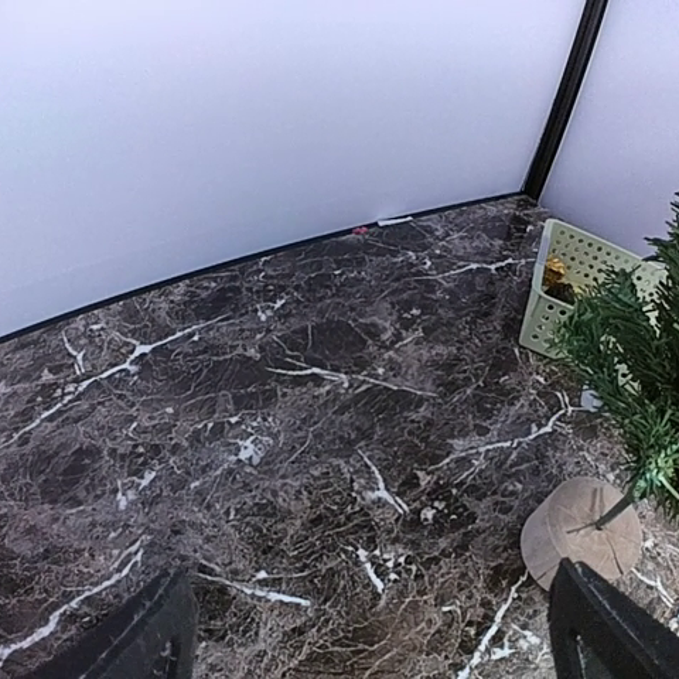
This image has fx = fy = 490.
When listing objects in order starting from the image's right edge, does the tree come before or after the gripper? before
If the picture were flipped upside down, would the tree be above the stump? no
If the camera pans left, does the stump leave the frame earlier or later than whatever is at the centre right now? earlier
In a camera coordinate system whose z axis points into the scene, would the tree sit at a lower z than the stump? yes
